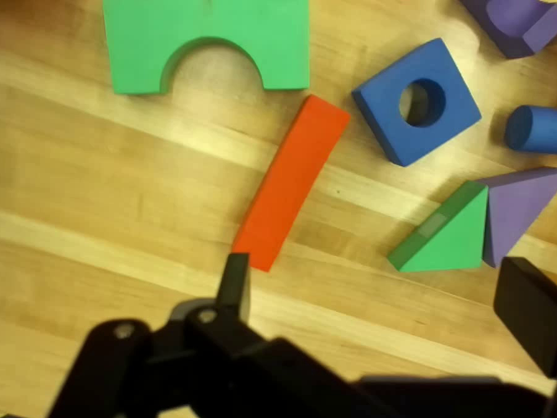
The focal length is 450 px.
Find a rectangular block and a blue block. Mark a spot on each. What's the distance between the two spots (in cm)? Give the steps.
Rectangular block: pixel (323, 119), depth ≈ 35.8 cm
Blue block: pixel (427, 68), depth ≈ 35.5 cm
Offset in the image plane ≈ 9.0 cm
Depth offset = 35.8 - 35.5 = 0.3 cm
Straight-line distance = √(offset in the image plane² + depth offset²) = √(9.0² + 0.3²) = 9.0 cm
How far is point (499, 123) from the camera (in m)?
0.406
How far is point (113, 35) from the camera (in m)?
0.334
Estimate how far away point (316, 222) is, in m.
0.414
